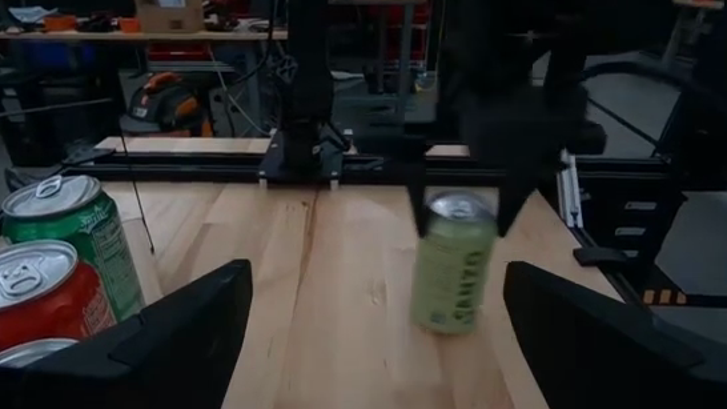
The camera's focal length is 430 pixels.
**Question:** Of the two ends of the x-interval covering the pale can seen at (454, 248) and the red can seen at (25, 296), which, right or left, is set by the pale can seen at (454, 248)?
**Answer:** right

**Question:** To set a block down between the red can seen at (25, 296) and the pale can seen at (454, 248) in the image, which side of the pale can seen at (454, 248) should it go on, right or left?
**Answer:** left

